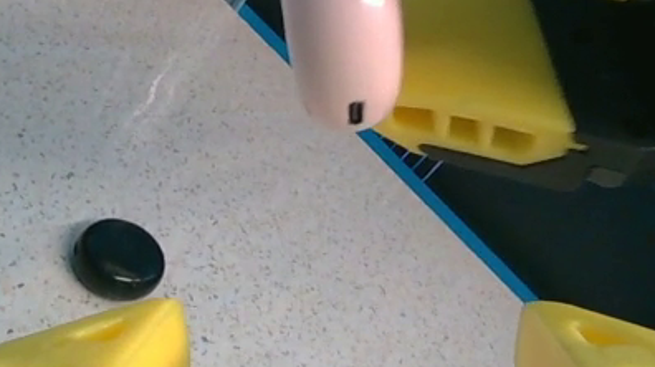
how wide would u say the black case is
Roughly is fine. Say it as you would aloud. forty-nine millimetres
